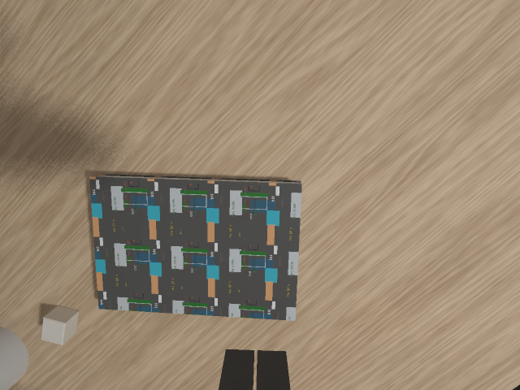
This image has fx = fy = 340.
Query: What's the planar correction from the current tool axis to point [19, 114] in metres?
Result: left: 0.256; up: 0.106
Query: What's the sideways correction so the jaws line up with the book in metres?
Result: left: 0.065
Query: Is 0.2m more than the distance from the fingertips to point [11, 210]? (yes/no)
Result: No.
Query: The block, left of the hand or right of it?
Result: left
